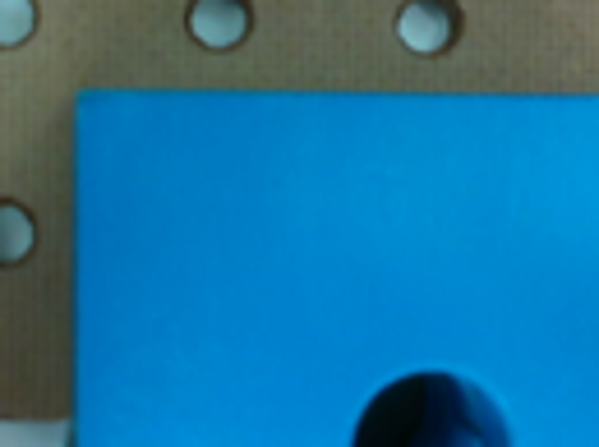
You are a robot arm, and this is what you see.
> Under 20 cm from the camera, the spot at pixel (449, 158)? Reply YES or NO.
YES.
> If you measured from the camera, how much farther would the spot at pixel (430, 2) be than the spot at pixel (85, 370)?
4.2 cm.
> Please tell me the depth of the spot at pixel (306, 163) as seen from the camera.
13.3 cm.
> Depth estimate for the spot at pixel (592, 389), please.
13.6 cm.
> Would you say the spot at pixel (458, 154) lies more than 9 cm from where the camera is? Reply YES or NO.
YES.
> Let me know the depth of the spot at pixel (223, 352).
13.2 cm.
